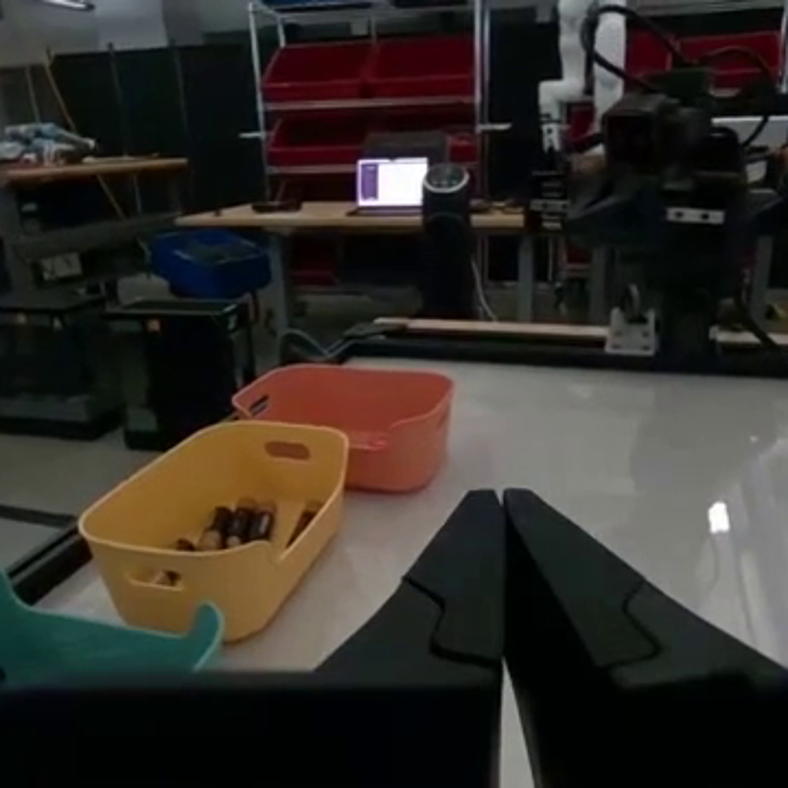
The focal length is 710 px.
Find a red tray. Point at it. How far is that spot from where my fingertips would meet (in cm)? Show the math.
Where the fingertips would meet: pixel (497, 525), depth: about 11.0 cm
Red tray: pixel (419, 66), depth: about 369.4 cm
Ahead = object depth - fingertip depth = 369.4 - 11.0 = 358.4 cm
Right of the fingertips: about -7.7 cm
Down from the fingertips: about -176.9 cm
Distance = sqrt(ahead^2 + right^2 + down^2) = sqrt(358.4^2 + (-7.7)^2 + (-176.9)^2) = 399.8 cm
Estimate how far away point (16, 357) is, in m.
2.76
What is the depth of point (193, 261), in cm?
351.1
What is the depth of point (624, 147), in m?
0.57
